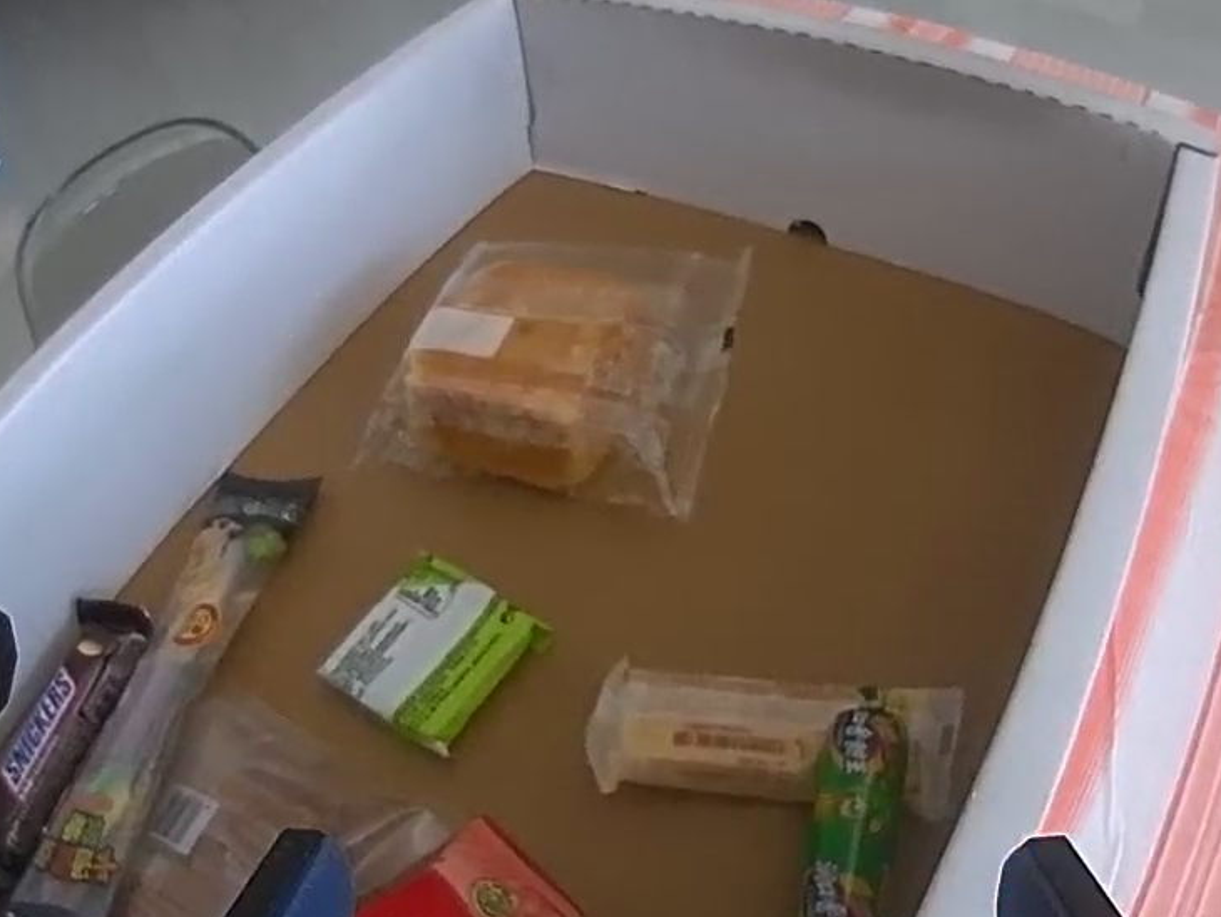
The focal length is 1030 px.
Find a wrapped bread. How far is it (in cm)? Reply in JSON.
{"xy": [537, 368], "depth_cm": 31.6}
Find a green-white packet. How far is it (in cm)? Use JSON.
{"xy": [437, 650], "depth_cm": 29.6}
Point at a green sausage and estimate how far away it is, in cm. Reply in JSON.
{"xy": [840, 889], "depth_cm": 23.6}
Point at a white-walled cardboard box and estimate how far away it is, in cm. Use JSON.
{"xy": [143, 337], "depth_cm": 29.8}
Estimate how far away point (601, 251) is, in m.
0.35
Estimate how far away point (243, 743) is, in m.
0.29
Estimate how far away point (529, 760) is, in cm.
28.5
